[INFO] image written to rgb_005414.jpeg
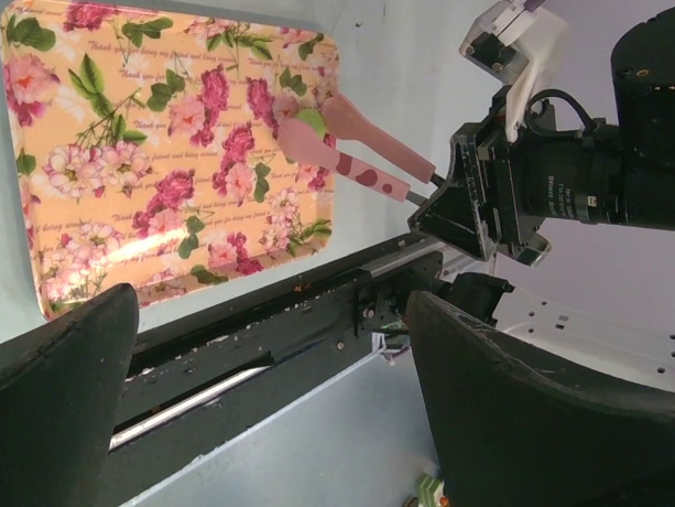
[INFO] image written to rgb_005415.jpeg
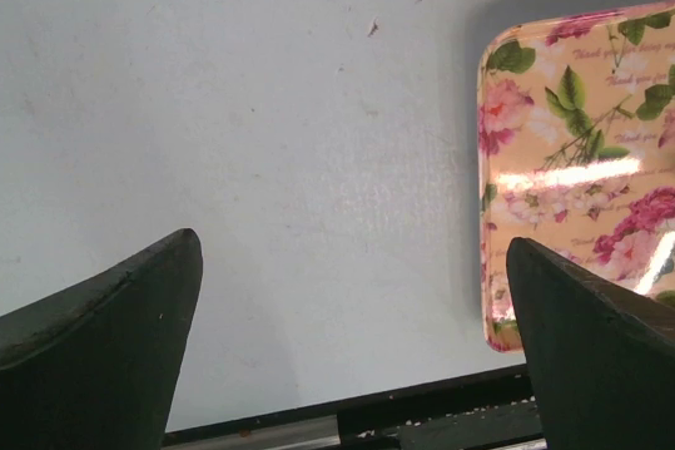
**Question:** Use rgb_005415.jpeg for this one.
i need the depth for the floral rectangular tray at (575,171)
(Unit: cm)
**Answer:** 31.4

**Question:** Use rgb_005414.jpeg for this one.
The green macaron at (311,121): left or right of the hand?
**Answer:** right

